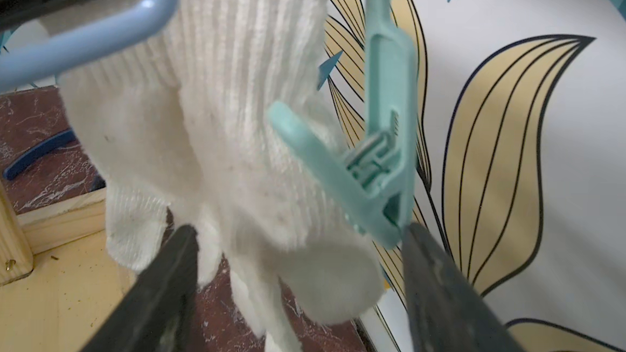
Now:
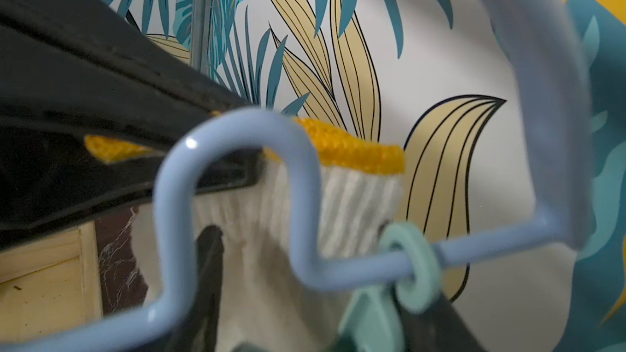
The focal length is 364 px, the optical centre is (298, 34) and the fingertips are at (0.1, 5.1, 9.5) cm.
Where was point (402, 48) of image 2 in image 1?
out of view
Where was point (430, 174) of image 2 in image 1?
[492, 125]
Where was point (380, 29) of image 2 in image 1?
out of view
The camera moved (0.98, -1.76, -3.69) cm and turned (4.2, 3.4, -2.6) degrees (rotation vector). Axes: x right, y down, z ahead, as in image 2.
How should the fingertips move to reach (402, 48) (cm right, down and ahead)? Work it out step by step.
Match in image 1: out of view, so can't triangulate
Depth ≈ 31.8 cm
Right of the camera = (x − centre x) × depth / focal length = (402 − 298) × 31.8 / 364 = 9.1 cm
Down from the camera = (y − centre y) × depth / focal length = (48 − 34) × 31.8 / 364 = 1.2 cm
From the fingertips = (right, down, depth) − fingertips = (9.1, 1.2, 31.8) − (0.1, 5.1, 9.5) = (9.0, -3.9, 22.3) cm
Between the fingers? no
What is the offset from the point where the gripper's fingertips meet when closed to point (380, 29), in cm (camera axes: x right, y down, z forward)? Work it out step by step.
Match in image 1: out of view, so can't triangulate
Depth ≈ 33.9 cm
Right of the camera = (x − centre x) × depth / focal length = (380 − 298) × 33.9 / 364 = 7.6 cm
Down from the camera = (y − centre y) × depth / focal length = (29 − 34) × 33.9 / 364 = -0.5 cm
From the fingertips = (right, down, depth) − fingertips = (7.6, -0.5, 33.9) − (0.1, 5.1, 9.5) = (7.5, -5.6, 24.4) cm
Between the fingers? no
